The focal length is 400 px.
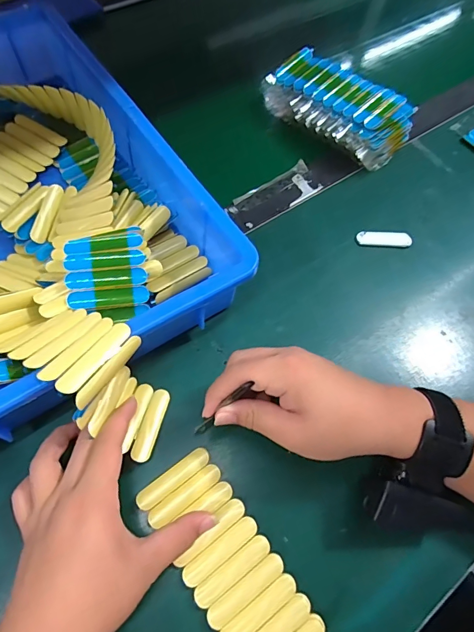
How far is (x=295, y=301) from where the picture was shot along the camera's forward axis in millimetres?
392

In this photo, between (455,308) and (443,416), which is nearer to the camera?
(443,416)

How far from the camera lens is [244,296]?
1.289ft

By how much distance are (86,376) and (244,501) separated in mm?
159

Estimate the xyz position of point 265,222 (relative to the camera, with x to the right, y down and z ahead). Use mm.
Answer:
(31, -102, 438)

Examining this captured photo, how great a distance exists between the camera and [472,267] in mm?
429

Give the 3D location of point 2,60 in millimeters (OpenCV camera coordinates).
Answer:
(-280, -305, 478)

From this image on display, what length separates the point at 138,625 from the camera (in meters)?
0.274

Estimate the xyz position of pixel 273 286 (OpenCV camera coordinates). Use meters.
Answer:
(0.036, -0.029, 0.399)

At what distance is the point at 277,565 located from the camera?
297 mm

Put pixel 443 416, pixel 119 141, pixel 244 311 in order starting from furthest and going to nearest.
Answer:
pixel 119 141 > pixel 244 311 > pixel 443 416

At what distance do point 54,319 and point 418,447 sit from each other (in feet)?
0.914

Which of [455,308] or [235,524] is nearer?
[235,524]

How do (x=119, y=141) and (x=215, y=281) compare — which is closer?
(x=215, y=281)

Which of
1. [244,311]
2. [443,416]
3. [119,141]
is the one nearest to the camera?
[443,416]

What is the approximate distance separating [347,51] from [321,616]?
236.0 cm

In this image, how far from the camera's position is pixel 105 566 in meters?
0.240

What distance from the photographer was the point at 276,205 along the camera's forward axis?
17.59 inches

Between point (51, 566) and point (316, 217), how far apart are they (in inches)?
15.15

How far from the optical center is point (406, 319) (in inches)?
16.08

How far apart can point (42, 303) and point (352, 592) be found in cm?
32.1

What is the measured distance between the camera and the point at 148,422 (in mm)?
330

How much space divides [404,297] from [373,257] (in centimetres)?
5.3
